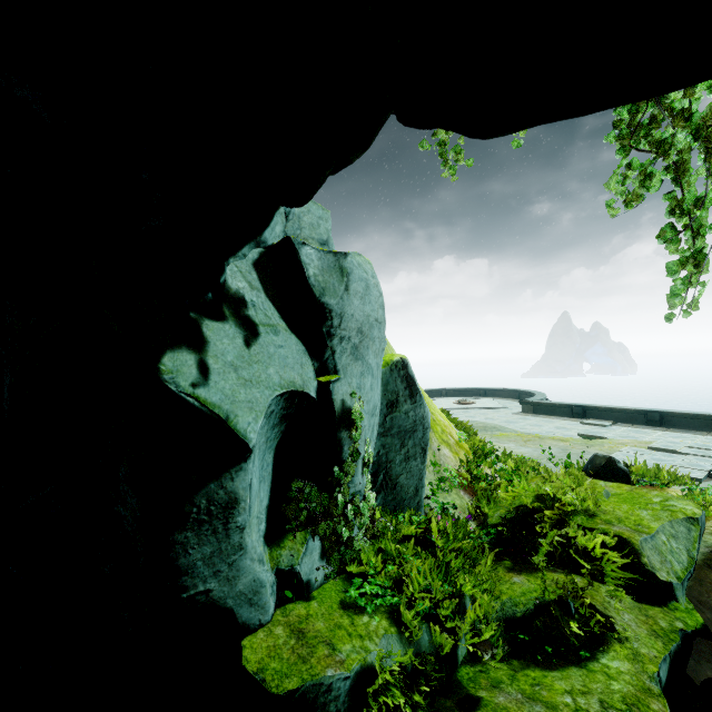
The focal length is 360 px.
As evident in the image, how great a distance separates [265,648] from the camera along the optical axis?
11.0 feet

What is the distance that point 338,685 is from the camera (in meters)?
3.06

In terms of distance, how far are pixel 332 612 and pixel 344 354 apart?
2941mm

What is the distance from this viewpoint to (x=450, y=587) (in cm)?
414

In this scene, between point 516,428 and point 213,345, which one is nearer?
point 213,345

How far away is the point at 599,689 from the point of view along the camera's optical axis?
3365mm

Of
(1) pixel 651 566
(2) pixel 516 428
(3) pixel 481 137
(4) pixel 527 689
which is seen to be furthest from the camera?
(2) pixel 516 428

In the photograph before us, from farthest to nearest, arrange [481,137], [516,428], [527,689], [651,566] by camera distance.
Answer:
[516,428] → [651,566] → [527,689] → [481,137]

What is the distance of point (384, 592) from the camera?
400cm

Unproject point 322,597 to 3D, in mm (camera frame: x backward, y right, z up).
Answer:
(-3967, -378, -2696)

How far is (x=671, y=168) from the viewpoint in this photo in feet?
12.6

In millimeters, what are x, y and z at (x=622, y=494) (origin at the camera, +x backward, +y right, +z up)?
(-6035, 4517, -2348)

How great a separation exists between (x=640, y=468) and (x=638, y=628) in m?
3.82

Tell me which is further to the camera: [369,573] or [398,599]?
[369,573]

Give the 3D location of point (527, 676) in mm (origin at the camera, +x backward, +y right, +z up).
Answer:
(-3592, 1734, -3238)

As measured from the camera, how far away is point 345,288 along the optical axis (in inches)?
194

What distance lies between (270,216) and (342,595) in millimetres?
4675

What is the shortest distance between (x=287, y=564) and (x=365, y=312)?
3.39m

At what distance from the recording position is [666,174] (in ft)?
12.7

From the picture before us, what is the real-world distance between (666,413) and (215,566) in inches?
900

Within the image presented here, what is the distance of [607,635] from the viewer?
392cm

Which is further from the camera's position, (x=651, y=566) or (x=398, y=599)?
(x=651, y=566)

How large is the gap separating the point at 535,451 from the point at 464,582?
10456mm
